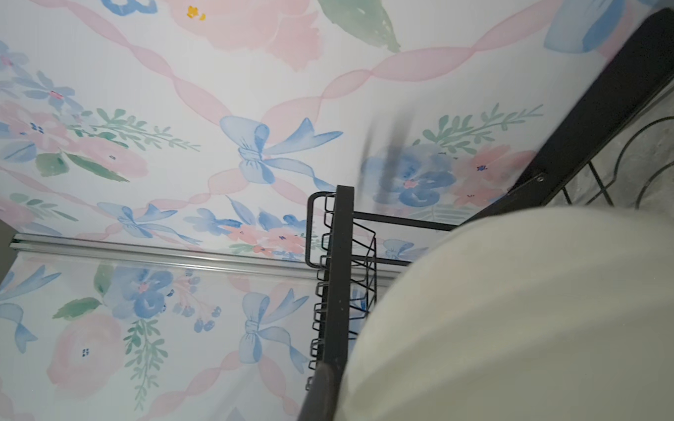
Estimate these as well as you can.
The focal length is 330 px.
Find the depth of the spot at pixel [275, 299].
796 millimeters
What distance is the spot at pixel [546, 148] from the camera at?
295 millimeters
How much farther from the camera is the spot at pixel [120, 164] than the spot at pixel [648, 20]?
318 millimeters
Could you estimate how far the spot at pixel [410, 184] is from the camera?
474 millimeters
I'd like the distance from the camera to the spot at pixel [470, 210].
516 millimeters
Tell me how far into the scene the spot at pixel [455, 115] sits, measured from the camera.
354 millimeters
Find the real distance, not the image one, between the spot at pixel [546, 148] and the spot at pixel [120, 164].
567 millimeters
